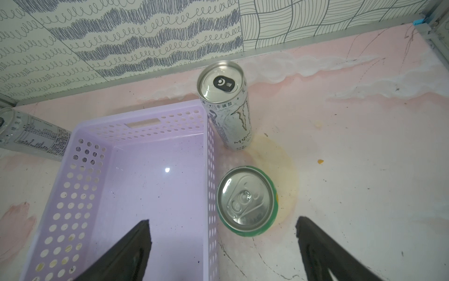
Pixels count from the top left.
the on-screen vertical direction for getting the slim can located at x=222, y=88 to the green can located at x=247, y=195 is down
the on-screen vertical direction for getting the slim can located at x=222, y=88 to the lavender perforated plastic basket located at x=136, y=172 is down
Measured against the lavender perforated plastic basket located at x=136, y=172, the slim can located at x=222, y=88 falls to the right in the image.
